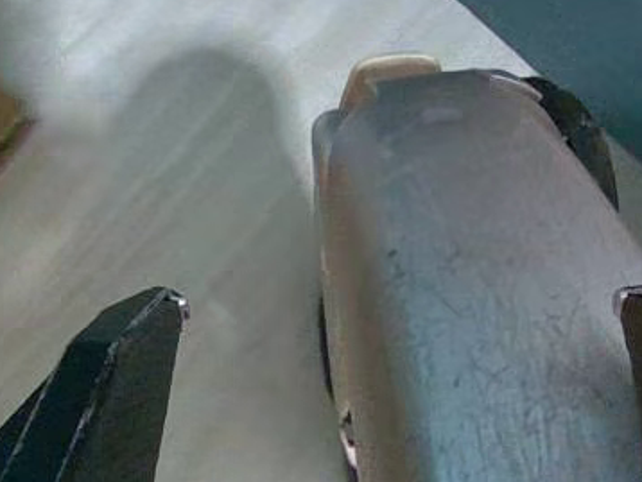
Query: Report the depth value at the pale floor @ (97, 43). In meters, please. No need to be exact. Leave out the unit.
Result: 0.55
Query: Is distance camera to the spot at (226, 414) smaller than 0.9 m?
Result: Yes.
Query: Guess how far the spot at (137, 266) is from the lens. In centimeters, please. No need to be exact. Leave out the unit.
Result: 54
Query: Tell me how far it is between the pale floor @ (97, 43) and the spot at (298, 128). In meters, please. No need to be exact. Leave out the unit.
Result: 0.16
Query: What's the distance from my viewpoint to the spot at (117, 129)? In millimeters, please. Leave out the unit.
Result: 546
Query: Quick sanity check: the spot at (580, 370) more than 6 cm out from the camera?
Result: Yes.
